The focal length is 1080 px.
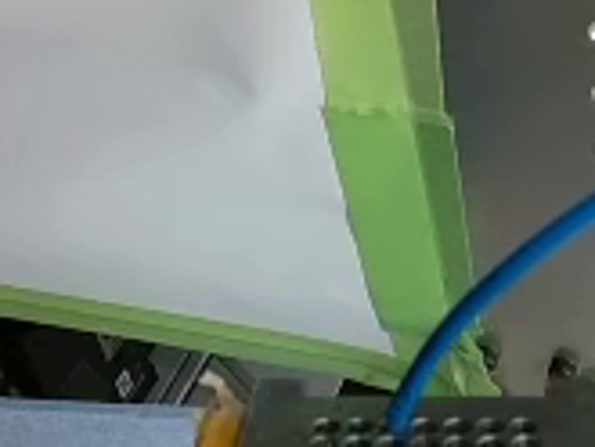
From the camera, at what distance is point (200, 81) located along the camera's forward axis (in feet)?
1.208

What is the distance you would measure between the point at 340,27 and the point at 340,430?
8.77 inches

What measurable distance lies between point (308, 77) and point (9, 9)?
114mm

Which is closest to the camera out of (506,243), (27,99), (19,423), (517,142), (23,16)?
(517,142)

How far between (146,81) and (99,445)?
0.190 meters

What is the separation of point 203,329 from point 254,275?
0.060 meters

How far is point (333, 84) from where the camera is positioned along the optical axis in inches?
13.50

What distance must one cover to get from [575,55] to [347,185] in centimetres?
10.1

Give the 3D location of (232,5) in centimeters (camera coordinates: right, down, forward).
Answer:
(-1.9, -6.6, 33.9)

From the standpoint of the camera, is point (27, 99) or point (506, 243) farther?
point (27, 99)

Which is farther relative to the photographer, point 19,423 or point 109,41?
point 19,423

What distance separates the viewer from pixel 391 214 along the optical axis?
373 millimetres

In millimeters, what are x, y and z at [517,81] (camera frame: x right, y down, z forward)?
(63, -41, 312)

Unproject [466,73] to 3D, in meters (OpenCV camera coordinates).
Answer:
(0.050, -0.044, 0.318)

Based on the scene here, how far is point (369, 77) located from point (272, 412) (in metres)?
0.223

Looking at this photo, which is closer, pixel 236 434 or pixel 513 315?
pixel 236 434

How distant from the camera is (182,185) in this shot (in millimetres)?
413

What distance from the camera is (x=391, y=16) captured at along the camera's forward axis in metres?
0.316

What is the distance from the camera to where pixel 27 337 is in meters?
0.937

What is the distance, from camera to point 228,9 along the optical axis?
341 mm

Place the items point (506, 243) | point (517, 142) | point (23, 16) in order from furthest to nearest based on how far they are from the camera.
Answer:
point (23, 16) > point (506, 243) > point (517, 142)

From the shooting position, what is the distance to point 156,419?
18.65 inches

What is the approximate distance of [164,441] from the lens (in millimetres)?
480
